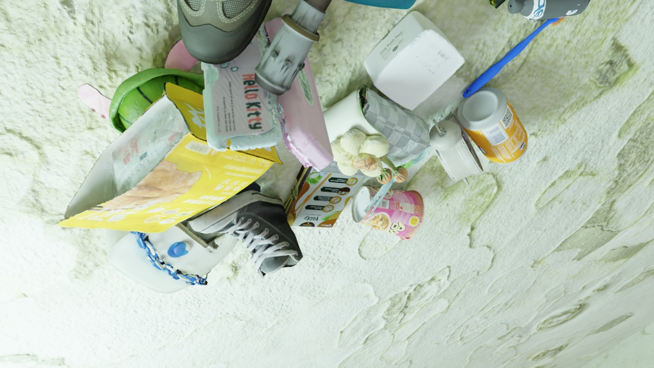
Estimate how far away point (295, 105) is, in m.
0.485
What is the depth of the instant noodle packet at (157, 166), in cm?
56.7
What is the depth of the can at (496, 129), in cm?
78.1
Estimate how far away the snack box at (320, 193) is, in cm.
81.9
